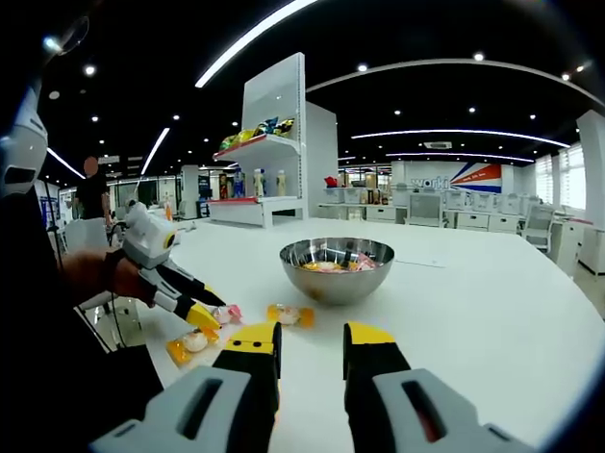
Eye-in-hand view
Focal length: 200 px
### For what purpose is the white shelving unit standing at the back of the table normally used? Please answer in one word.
Storage

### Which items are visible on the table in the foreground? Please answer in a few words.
A bowl, wrapped items and a shelving unit.

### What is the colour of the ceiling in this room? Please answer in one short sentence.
The ceiling is black.

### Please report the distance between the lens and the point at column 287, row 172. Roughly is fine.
1.4 m

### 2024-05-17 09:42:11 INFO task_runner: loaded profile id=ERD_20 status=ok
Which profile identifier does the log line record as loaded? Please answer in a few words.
The profile identifier is ERD_20.

